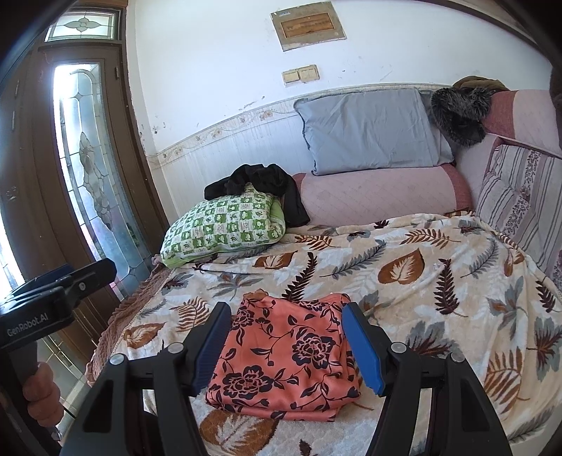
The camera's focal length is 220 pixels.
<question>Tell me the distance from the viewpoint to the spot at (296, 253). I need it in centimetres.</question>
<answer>69.2 cm from the camera.</answer>
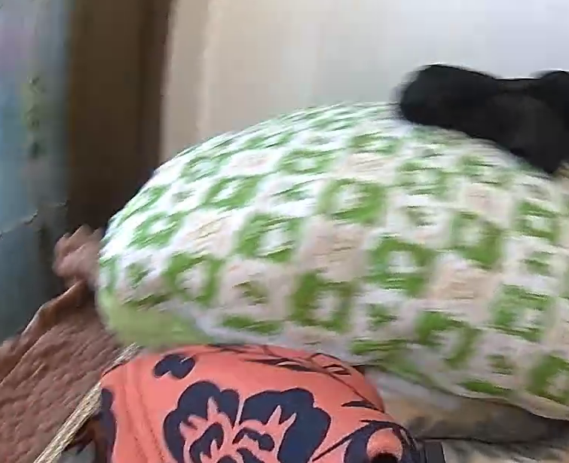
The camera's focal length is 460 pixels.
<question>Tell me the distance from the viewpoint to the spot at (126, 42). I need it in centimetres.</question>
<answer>80.7 cm from the camera.</answer>
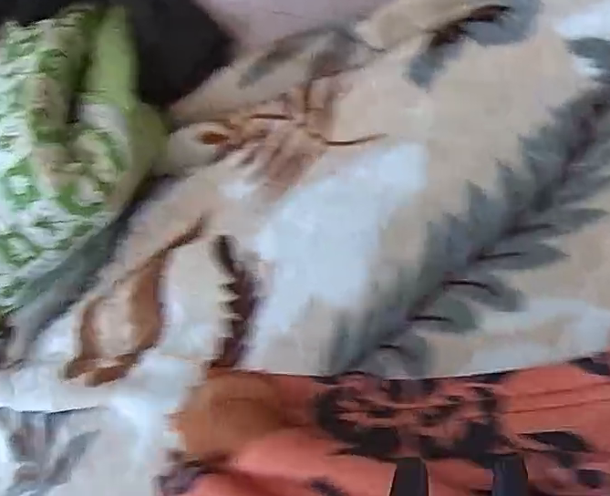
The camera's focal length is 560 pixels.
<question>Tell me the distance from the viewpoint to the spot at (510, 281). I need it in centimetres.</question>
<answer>21.4 cm from the camera.</answer>
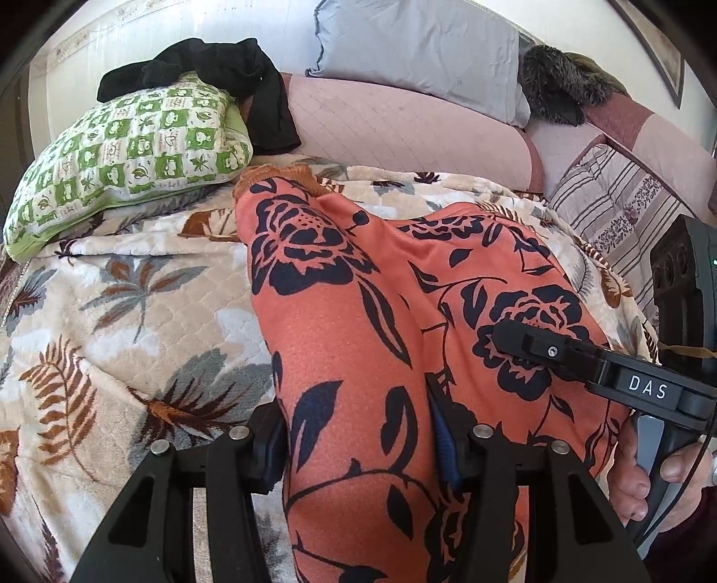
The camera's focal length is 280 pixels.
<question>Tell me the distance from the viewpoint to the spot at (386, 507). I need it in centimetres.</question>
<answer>6.2 cm from the camera.</answer>
